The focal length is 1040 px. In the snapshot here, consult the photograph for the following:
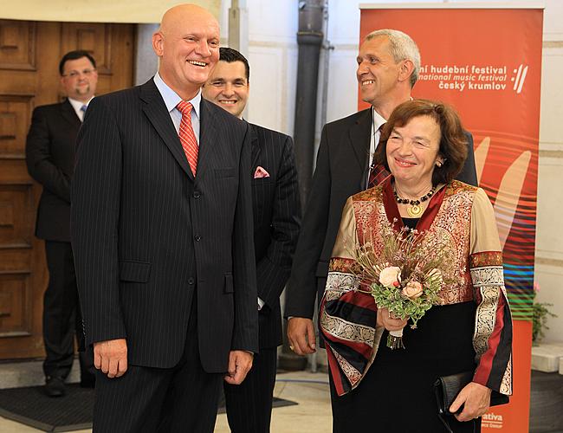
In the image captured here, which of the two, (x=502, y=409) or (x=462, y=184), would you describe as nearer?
(x=462, y=184)

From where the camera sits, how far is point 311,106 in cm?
678

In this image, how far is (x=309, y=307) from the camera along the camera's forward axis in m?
3.61

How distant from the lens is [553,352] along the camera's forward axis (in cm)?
564

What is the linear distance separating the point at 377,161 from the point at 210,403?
3.04ft

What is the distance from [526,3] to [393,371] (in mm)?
2647

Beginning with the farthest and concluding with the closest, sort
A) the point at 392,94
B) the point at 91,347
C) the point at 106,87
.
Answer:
the point at 106,87 > the point at 392,94 > the point at 91,347

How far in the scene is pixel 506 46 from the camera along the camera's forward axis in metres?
5.16

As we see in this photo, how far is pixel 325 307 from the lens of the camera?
3195mm

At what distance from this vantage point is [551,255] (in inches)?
238

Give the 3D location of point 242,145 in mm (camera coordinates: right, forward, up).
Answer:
(-123, 3238, 220)

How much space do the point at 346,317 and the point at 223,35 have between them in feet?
12.4

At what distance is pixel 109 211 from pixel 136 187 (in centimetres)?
11

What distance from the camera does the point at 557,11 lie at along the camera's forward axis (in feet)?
19.6

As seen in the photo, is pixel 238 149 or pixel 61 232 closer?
pixel 238 149

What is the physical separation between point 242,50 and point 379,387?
3.51 metres

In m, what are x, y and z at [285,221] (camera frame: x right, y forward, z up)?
(0.01, 3.63, -0.02)

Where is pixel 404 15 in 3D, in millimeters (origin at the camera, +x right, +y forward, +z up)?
(633, 5332, 1033)

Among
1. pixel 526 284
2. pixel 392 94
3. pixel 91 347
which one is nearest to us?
pixel 91 347

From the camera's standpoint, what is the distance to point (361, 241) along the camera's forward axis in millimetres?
3170

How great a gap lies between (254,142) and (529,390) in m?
2.23

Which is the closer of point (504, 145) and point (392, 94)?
point (392, 94)

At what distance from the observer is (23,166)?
638cm
